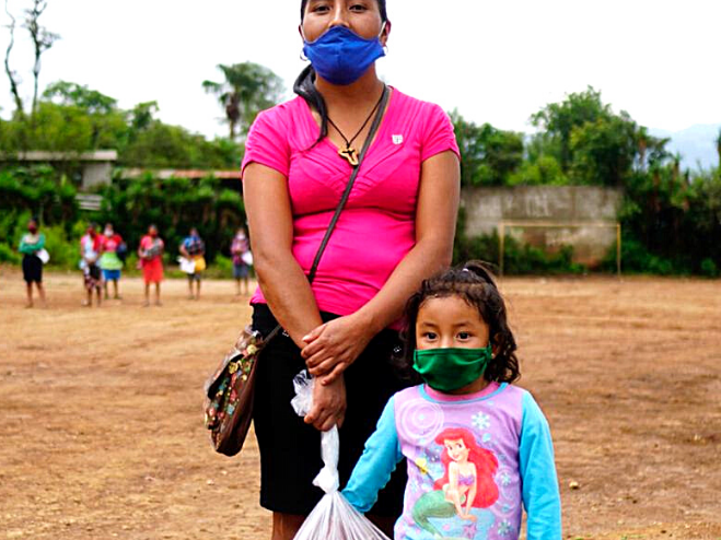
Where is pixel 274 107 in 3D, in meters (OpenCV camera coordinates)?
(-0.22, -0.41, 2.92)

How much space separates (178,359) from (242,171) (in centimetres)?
894

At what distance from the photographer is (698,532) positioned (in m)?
5.09

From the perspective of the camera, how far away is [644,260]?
2864cm

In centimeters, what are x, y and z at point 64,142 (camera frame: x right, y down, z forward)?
(-966, -415, 3780)

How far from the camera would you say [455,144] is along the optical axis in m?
2.89

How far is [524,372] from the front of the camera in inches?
412

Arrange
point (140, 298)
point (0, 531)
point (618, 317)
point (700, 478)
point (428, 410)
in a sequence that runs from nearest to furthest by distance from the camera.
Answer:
point (428, 410)
point (0, 531)
point (700, 478)
point (618, 317)
point (140, 298)

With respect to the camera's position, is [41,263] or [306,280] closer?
[306,280]

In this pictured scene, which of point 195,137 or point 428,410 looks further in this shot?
point 195,137

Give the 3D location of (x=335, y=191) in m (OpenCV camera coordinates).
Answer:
(-0.06, -0.18, 2.72)

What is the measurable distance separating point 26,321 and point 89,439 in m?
8.56

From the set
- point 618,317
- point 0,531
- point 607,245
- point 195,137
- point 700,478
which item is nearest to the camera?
point 0,531

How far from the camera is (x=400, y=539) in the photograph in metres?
2.52

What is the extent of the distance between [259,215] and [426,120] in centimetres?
46

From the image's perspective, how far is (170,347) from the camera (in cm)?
1266

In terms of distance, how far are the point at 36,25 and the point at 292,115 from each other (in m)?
39.9

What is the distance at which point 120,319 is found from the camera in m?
15.9

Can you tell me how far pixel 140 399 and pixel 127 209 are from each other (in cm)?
2215

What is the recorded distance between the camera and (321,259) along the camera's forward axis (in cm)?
273

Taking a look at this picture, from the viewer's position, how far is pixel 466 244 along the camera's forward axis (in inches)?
1133

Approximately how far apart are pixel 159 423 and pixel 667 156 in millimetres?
25388

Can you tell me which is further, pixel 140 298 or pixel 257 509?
pixel 140 298
